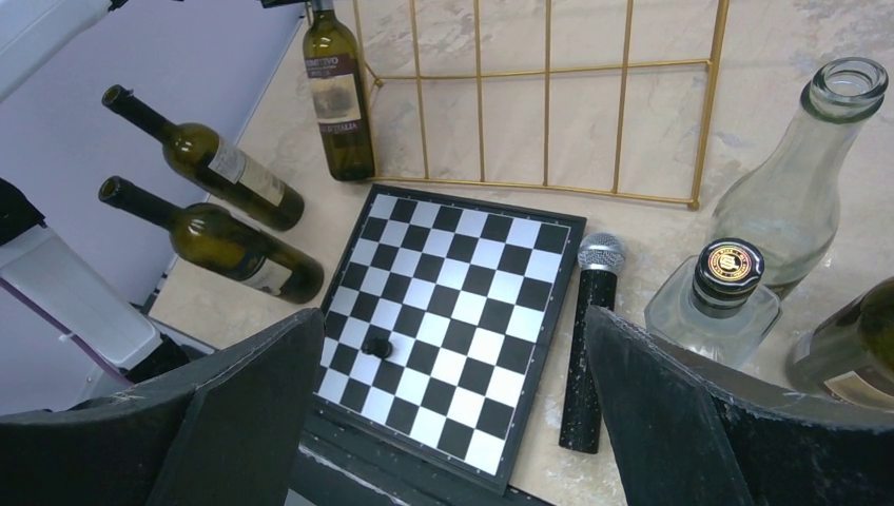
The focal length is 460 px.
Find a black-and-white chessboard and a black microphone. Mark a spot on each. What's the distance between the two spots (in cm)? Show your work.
Black-and-white chessboard: pixel (443, 316), depth ≈ 55.6 cm
Black microphone: pixel (581, 395), depth ≈ 45.2 cm
Gap across the image ≈ 15.4 cm
Depth gap = 55.6 − 45.2 = 10.4 cm
Straight-line distance = √(gap across the image² + depth gap²) = √(15.4² + 10.4²) = 18.6 cm
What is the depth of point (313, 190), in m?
0.748
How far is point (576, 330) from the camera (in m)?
0.488
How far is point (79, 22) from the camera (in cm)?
39.8
